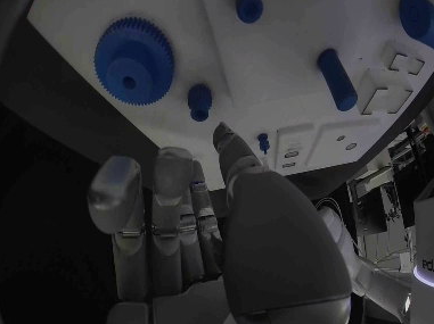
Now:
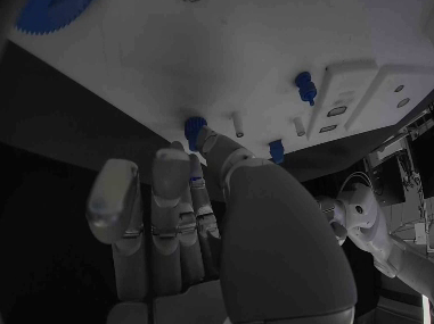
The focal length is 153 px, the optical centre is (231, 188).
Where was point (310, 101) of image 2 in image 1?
[264, 151]
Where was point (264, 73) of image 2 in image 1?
[238, 134]
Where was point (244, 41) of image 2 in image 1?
[225, 121]
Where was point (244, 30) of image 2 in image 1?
[225, 116]
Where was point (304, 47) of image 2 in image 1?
[260, 122]
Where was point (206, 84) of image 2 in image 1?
[205, 138]
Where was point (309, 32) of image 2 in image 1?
[261, 115]
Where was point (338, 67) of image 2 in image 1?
[285, 130]
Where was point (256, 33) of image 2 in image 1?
[232, 118]
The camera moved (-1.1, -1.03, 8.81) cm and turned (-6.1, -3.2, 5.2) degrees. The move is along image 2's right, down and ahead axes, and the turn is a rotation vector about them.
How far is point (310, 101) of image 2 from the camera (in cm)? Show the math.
Same point in image 1: (264, 151)
Lens distortion: too large to triangulate
Estimated depth ~ 10.4 cm
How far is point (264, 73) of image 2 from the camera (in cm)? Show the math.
Same point in image 1: (238, 134)
Lens distortion: too large to triangulate
Estimated depth ~ 9.8 cm
